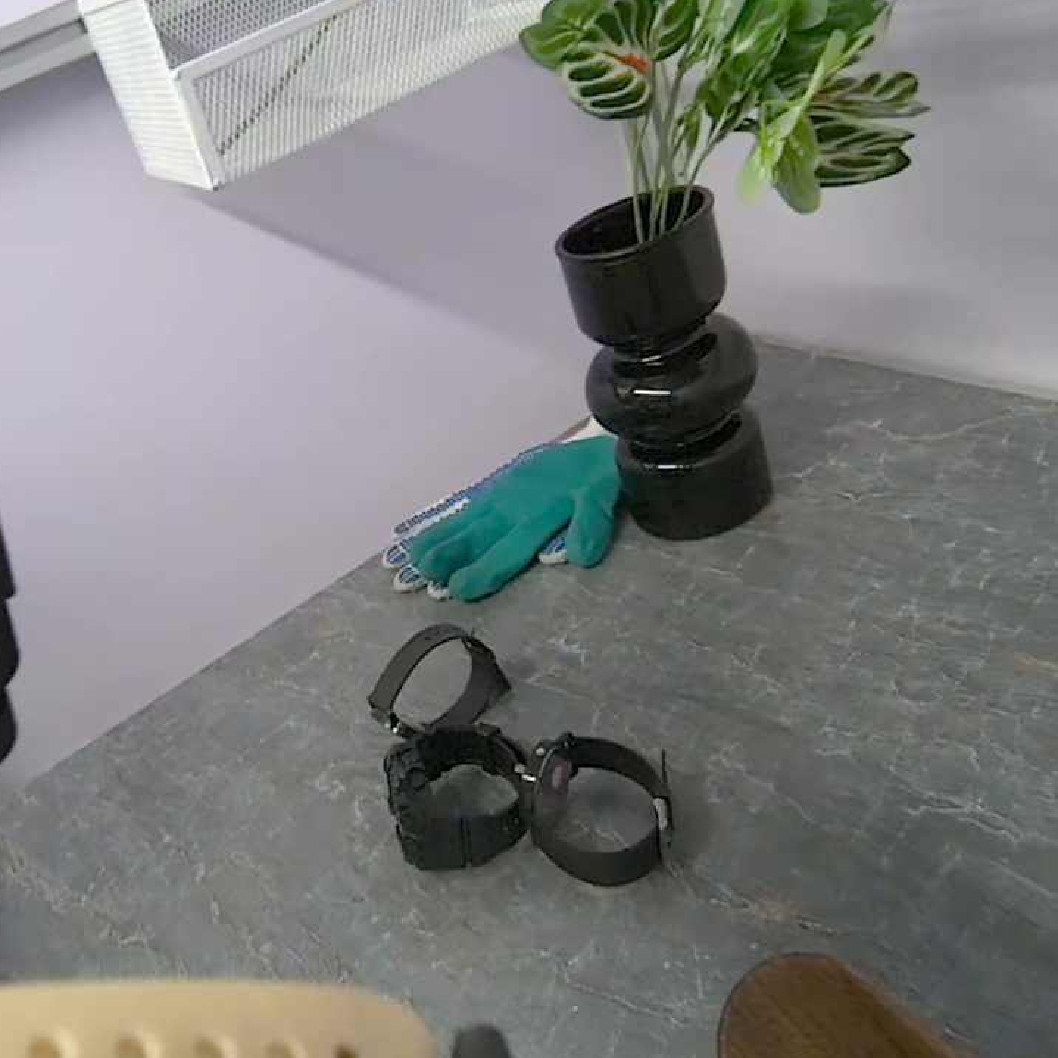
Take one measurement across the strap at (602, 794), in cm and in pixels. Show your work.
True size: about 6.7 cm
Edges: (586, 882), (612, 740)
Apparent size = sqrt((612 - 586)^2 + (882 - 740)^2) = 144 px
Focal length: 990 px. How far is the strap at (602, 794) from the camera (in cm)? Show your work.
Depth = focal length * true size / apparent size = 990 * 6.7 / 144 = 46.1 cm
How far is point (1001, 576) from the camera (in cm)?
49.1
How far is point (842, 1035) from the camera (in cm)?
26.0
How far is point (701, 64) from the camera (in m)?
0.434
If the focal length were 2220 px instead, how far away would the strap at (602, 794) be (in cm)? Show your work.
Depth = focal length * true size / apparent size = 2220 * 6.7 / 144 = 103.3 cm
